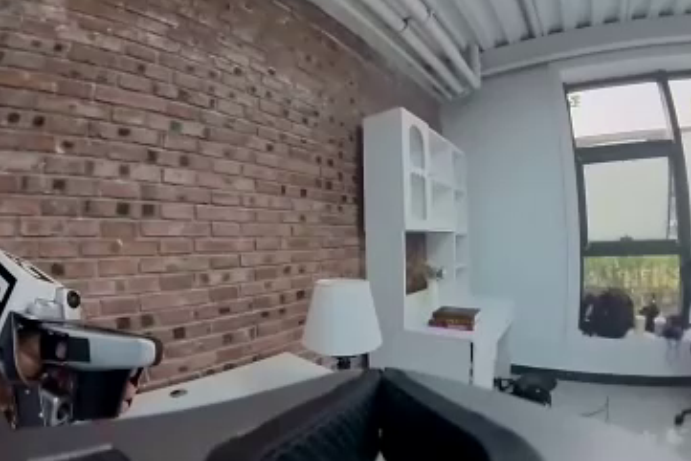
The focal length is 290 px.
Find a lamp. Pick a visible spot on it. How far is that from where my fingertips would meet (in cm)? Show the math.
Where the fingertips would meet: at (362, 365), depth: about 10.7 cm
Lamp: at (339, 320), depth: about 69.4 cm
Ahead = object depth - fingertip depth = 69.4 - 10.7 = 58.7 cm
Right of the fingertips: about -9.3 cm
Down from the fingertips: about 17.2 cm
Distance = sqrt(ahead^2 + right^2 + down^2) = sqrt(58.7^2 + (-9.3)^2 + 17.2^2) = 61.9 cm
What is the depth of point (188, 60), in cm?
86.6
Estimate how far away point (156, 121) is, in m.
0.79
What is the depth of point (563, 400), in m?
1.72
